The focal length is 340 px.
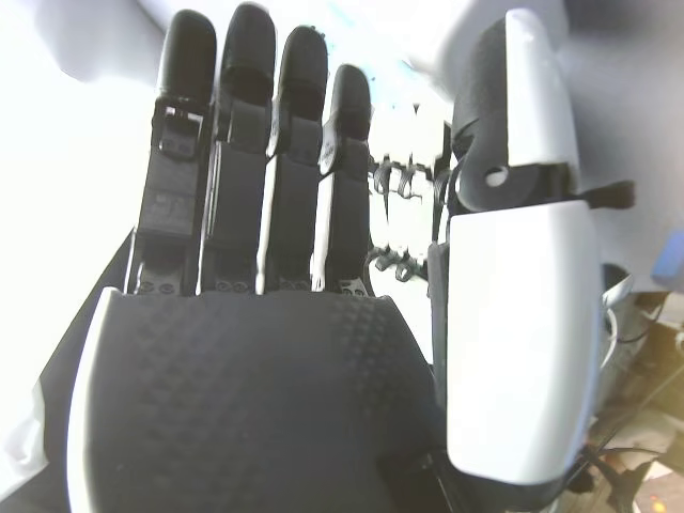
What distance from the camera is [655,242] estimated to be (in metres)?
0.240
